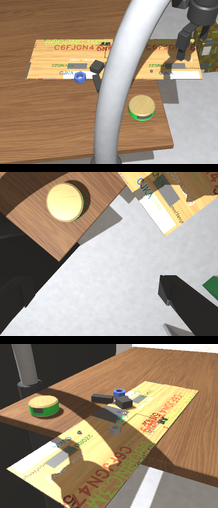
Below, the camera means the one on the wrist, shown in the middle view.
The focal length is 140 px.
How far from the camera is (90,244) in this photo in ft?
4.199

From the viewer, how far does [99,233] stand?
1258 millimetres

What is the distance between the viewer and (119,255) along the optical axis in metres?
1.314

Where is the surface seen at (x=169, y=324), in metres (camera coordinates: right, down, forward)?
(0.609, 0.708, 1.503)

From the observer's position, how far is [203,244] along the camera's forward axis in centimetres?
131.2

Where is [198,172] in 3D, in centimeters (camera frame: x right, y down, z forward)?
(20.2, -18.5, 33.9)

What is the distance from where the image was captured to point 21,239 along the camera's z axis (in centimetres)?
61.6

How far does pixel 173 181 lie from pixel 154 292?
1.234 m

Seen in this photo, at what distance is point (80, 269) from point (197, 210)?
3.664 ft

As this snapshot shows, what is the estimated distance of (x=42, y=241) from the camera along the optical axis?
0.368m

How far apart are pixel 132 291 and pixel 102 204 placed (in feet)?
3.893

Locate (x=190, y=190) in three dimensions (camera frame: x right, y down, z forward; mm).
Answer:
(190, -149, 348)

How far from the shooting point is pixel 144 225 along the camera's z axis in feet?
4.120

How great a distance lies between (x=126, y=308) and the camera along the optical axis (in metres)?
1.448

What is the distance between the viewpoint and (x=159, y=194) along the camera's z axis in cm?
34.8
